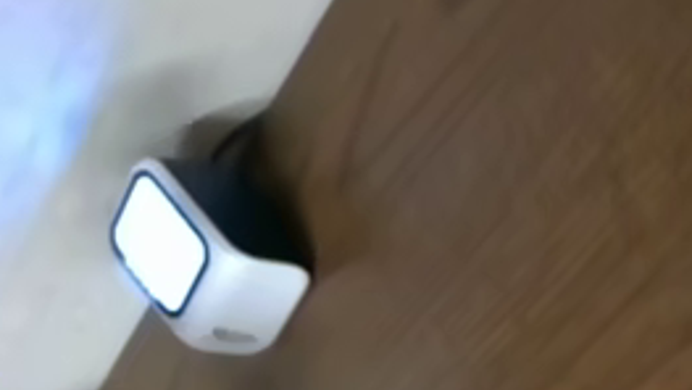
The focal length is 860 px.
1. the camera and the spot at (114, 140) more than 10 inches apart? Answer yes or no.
yes
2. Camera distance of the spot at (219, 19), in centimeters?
57.5 centimeters
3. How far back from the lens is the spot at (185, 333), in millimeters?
593 millimeters
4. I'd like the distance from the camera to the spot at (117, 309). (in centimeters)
78.7 centimeters
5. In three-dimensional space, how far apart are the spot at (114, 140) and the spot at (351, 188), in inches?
7.2 inches
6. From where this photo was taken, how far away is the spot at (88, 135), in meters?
0.622 meters
